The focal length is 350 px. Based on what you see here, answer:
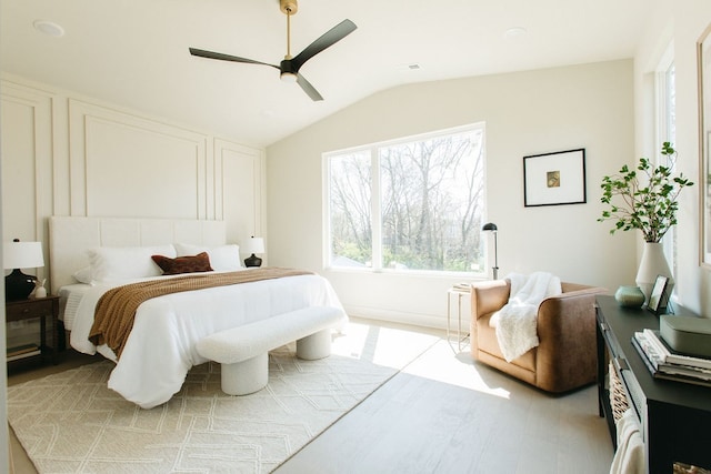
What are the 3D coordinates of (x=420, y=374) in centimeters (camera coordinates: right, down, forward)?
(52, 111, 278)

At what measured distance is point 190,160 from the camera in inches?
185

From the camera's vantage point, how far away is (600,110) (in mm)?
3123

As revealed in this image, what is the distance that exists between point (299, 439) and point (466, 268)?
269 centimetres

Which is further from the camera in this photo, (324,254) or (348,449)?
(324,254)

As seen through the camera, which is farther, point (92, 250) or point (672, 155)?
point (92, 250)

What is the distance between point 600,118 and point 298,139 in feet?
12.5

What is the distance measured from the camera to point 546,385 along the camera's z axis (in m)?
2.38

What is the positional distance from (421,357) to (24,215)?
397cm

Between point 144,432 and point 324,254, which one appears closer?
point 144,432

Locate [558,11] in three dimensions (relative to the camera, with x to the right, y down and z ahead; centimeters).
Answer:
(148, -164, 252)

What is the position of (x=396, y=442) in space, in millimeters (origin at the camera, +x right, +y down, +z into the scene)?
(225, 1140, 1922)

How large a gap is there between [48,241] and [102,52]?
191cm

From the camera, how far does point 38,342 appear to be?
133 inches

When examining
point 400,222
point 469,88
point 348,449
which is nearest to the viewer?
point 348,449

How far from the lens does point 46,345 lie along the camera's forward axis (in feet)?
10.4

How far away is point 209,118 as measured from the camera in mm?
4570

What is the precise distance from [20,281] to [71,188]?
1.08 m

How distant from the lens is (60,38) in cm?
290

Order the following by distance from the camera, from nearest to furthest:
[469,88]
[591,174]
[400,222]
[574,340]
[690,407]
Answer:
[690,407]
[574,340]
[591,174]
[469,88]
[400,222]

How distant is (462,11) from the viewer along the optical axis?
2.66m

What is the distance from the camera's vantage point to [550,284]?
9.54ft

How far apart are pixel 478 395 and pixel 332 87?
361 cm
